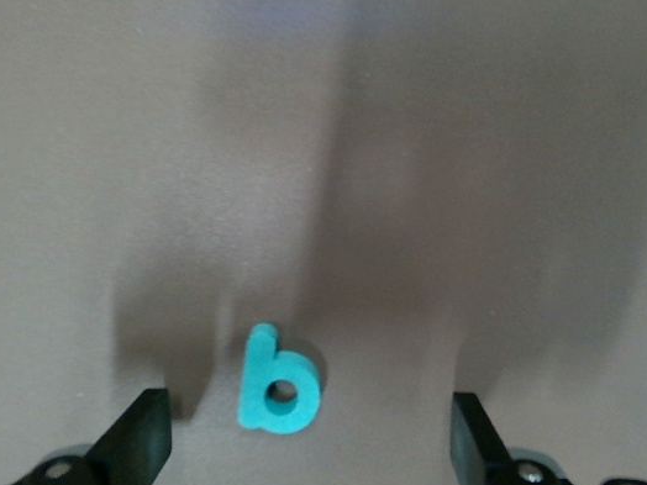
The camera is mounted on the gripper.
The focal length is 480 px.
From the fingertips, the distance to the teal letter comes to 3 cm.
